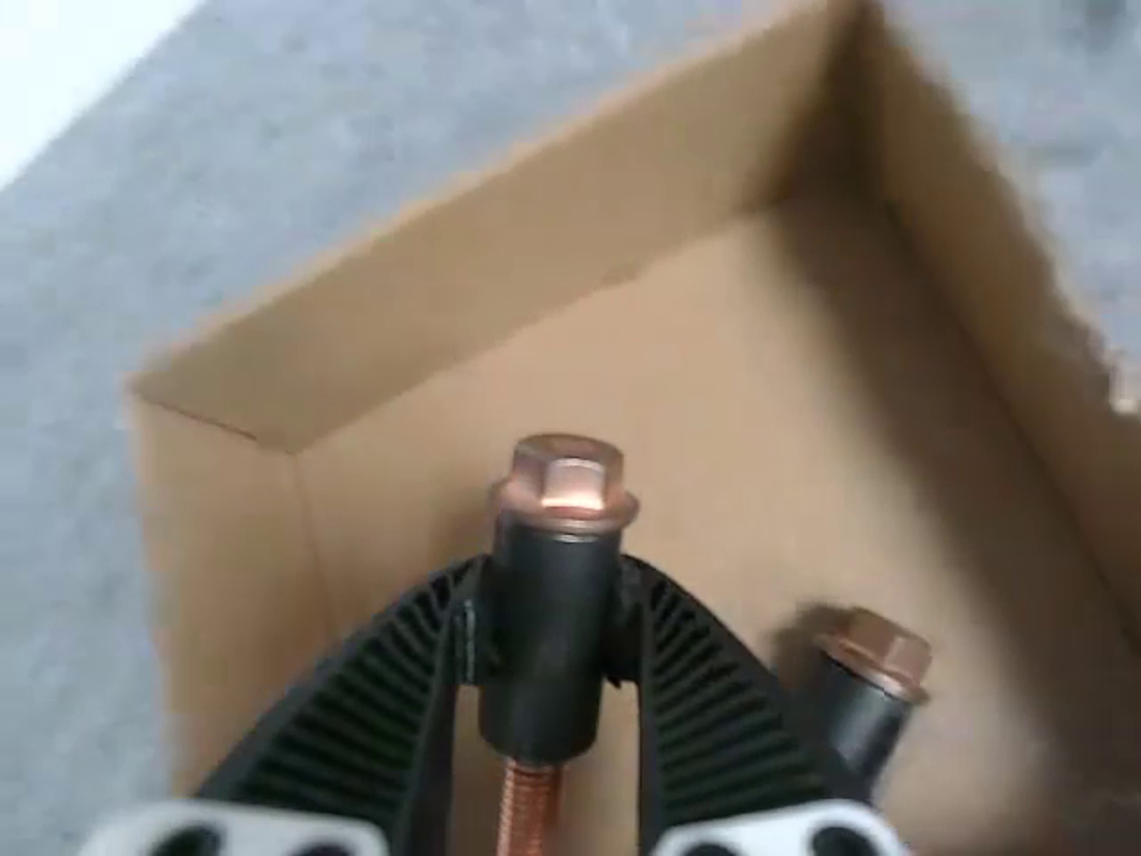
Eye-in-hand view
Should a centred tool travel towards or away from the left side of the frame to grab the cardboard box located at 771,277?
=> Away from.
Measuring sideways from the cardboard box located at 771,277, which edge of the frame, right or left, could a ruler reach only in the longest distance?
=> Left.
